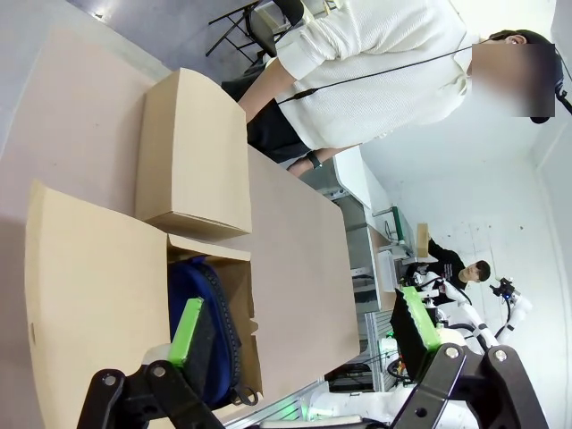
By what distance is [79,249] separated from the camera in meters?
0.241

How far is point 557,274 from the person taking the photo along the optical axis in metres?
2.360

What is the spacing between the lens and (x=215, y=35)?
2.071 m

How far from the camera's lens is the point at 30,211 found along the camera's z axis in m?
0.194

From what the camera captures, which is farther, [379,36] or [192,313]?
[379,36]

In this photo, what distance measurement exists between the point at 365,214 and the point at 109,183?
1816 millimetres

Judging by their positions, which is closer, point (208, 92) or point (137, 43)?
point (208, 92)

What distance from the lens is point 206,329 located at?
0.403ft

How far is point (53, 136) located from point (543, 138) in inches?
142.71

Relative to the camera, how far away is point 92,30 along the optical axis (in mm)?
1101

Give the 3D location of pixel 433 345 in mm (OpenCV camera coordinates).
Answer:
(47, 41, 92)

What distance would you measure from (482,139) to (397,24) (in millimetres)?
2563

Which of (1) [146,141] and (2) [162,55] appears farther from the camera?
(2) [162,55]

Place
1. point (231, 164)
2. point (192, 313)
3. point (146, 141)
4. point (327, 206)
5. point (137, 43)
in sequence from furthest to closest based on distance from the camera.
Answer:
1. point (137, 43)
2. point (327, 206)
3. point (231, 164)
4. point (146, 141)
5. point (192, 313)

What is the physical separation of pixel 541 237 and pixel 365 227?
6.912 ft

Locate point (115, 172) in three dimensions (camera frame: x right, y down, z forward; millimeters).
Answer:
(-244, -68, 417)

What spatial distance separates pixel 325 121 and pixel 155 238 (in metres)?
0.681

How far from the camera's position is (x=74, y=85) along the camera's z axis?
1.203 feet

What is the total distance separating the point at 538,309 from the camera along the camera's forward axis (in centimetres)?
238.9

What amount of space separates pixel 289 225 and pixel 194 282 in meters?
0.479

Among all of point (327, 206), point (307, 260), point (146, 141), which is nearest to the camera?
point (146, 141)

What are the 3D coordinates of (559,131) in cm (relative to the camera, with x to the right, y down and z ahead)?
(252.9, -80.9, 213.9)

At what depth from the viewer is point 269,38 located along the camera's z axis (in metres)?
2.032
